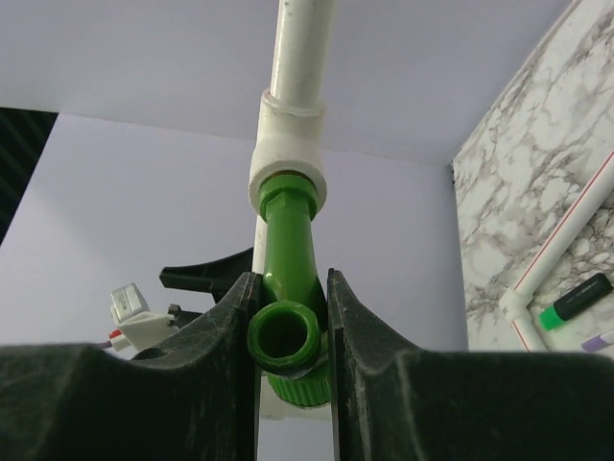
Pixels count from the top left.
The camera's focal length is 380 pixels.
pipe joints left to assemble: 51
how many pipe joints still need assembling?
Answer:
51 pipe joints
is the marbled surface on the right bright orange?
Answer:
no, the marbled surface is whitish with grey veining.
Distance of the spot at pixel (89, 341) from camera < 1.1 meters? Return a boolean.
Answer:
True
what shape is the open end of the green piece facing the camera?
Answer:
it's round, like a hollow ring.
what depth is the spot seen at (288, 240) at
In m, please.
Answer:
0.142 meters
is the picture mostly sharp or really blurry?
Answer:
mostly sharp
